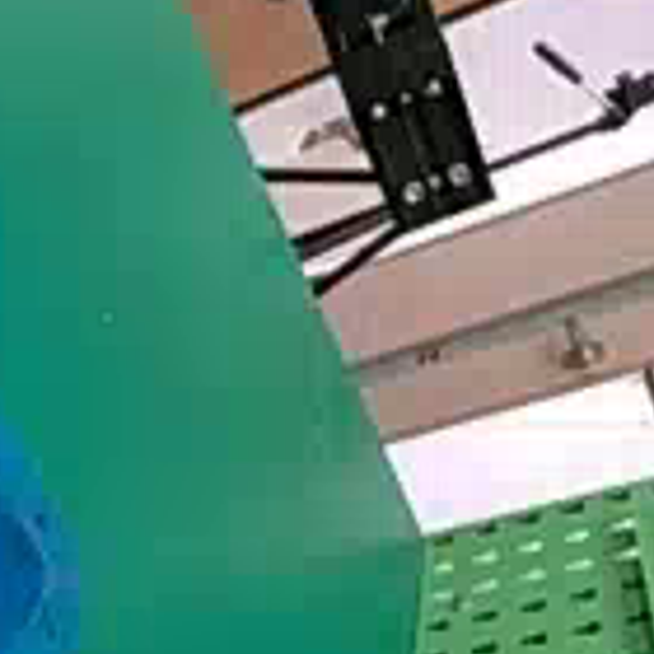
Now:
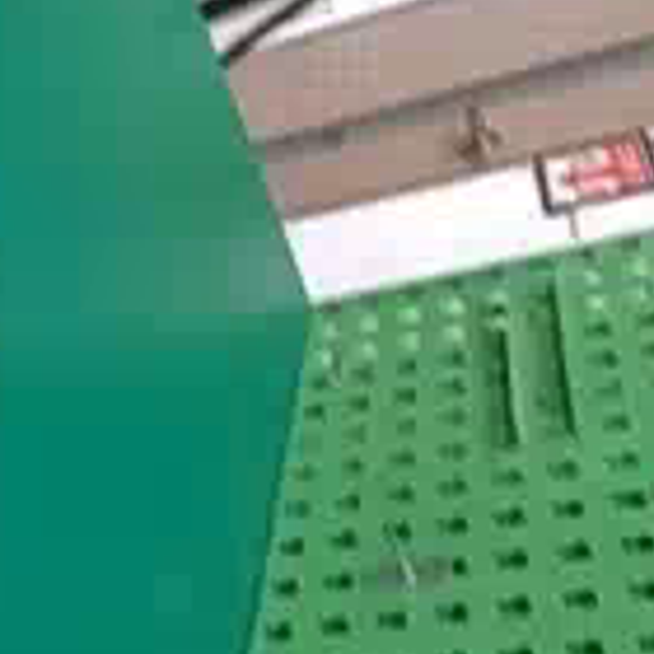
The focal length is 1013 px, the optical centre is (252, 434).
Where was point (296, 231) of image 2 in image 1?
[401, 456]
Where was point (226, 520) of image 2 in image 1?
out of view
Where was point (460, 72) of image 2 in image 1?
[552, 284]
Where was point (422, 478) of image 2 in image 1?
out of view
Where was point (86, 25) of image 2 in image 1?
[185, 285]
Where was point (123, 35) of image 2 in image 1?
[222, 288]
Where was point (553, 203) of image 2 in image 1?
out of view
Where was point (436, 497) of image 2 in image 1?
out of view
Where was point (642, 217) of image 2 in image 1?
out of view
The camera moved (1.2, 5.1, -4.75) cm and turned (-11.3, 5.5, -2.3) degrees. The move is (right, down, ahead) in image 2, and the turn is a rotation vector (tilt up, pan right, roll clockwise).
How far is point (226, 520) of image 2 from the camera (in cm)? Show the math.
Same point in image 1: out of view, so can't triangulate
Depth by eye ≈ 86.2 cm
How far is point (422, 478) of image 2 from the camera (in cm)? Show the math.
Same point in image 1: out of view, so can't triangulate
Depth by eye ≈ 94.6 cm
